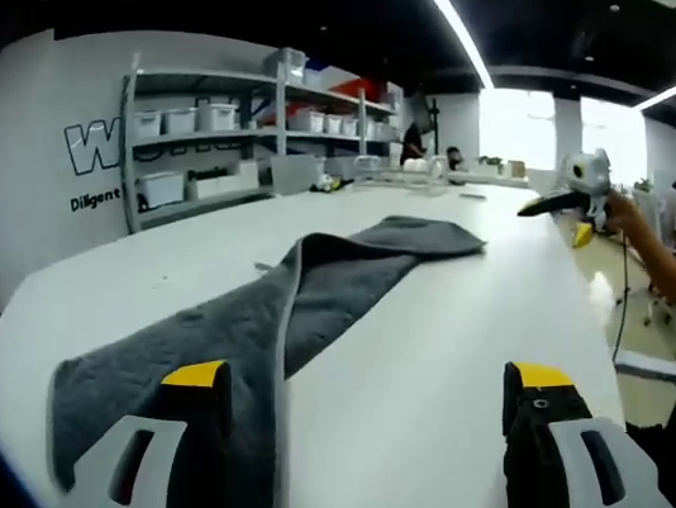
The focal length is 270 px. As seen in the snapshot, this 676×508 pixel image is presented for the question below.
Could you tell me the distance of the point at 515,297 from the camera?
0.902 feet

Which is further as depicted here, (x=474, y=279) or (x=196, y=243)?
(x=196, y=243)

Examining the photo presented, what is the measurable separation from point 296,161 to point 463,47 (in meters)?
2.796

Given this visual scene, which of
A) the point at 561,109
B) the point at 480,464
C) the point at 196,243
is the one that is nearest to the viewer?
the point at 480,464

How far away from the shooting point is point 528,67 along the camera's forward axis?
3.281 m

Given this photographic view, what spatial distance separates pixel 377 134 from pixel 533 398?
4319 mm

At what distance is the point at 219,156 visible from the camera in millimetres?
2611

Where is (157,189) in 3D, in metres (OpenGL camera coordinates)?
(-1.509, 0.515, -1.817)

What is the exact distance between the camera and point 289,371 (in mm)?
200

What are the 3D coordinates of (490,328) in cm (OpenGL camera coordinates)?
(14.9, -7.6, -22.9)

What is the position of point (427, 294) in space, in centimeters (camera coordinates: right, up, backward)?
(10.7, -4.9, -30.9)

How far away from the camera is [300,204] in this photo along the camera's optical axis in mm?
1017

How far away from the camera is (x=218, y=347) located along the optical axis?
211 millimetres

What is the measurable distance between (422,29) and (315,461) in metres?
4.504

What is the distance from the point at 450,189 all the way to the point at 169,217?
2.377 m

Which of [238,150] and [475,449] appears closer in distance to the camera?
[475,449]

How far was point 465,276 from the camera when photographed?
0.346 m

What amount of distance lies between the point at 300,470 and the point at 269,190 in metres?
2.454

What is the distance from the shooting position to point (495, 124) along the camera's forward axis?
4.521 meters

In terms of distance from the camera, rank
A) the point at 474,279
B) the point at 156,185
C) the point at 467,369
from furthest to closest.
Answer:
the point at 156,185 → the point at 474,279 → the point at 467,369

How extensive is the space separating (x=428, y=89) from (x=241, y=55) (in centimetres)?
439.8

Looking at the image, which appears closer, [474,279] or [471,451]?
[471,451]

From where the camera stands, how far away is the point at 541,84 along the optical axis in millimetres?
3513
